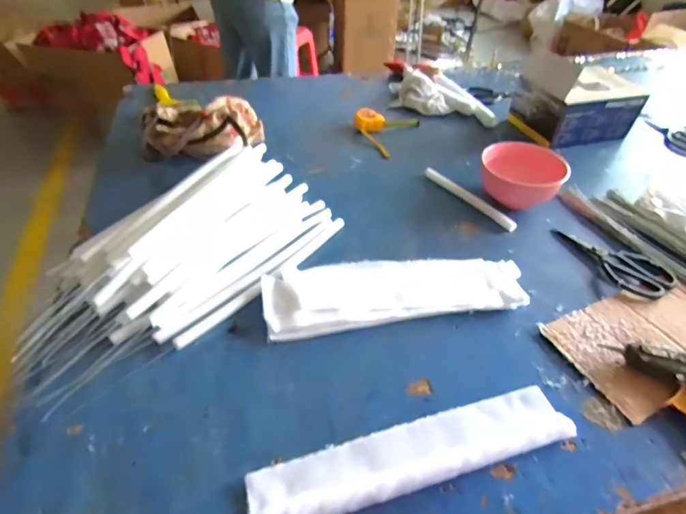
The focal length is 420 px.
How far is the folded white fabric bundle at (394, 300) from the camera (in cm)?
61.7
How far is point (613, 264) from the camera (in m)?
0.681
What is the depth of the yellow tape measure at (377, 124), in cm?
100.5
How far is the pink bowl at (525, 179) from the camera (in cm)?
78.6
